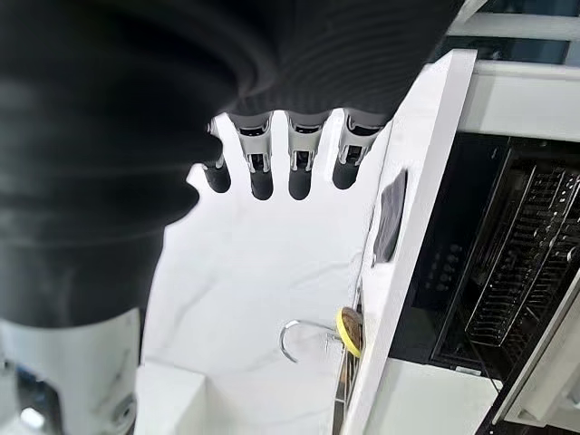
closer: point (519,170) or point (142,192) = Point (142,192).
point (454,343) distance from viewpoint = 29 inches.
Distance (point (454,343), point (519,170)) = 18 inches.
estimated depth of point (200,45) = 2 inches.
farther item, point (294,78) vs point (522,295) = Point (522,295).
